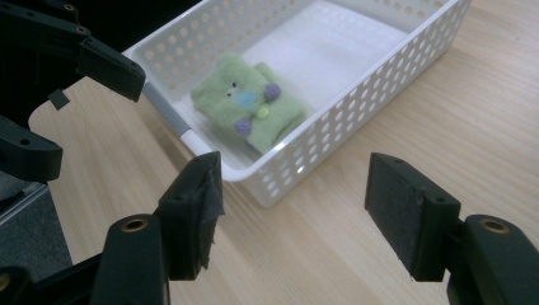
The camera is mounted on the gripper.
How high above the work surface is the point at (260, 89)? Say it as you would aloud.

five centimetres

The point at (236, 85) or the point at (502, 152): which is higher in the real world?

the point at (236, 85)

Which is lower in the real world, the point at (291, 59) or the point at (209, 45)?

the point at (291, 59)

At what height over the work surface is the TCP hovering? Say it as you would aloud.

thirteen centimetres

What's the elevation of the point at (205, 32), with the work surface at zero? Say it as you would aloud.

five centimetres

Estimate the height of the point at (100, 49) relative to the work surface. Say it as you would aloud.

fifteen centimetres

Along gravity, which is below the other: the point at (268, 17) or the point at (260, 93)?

the point at (268, 17)

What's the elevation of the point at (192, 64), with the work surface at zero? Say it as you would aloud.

three centimetres

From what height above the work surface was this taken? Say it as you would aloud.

twenty-three centimetres

